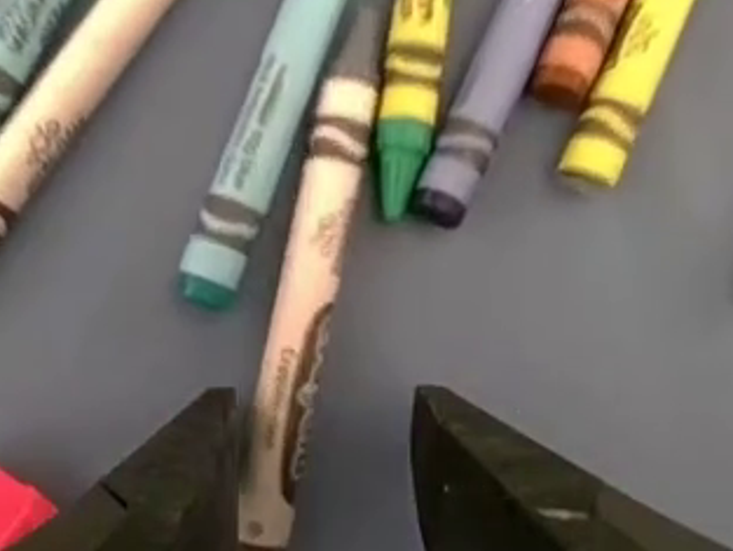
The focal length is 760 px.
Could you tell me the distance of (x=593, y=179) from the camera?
0.116 meters

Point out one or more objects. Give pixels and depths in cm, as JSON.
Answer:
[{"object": "pale crayon", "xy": [296, 388], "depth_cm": 10.5}]

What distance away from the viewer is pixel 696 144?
12.5 cm

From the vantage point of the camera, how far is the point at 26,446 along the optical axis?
104mm

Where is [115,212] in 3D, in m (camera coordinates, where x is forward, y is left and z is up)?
(0.109, 0.037, 0.009)

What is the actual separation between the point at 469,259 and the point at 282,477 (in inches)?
1.66

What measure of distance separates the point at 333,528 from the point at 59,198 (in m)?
0.063

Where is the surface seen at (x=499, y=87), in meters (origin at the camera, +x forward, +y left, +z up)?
(0.113, -0.018, 0.026)

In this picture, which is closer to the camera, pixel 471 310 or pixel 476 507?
pixel 476 507

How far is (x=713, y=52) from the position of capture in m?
0.126

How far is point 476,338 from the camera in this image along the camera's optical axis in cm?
11.6

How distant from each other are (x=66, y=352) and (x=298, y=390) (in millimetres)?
34

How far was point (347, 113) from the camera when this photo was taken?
11.0 centimetres

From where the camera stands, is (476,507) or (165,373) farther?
(165,373)

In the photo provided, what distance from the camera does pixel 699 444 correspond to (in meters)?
0.121

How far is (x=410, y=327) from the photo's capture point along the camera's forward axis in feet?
0.377

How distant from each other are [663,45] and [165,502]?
0.095 m
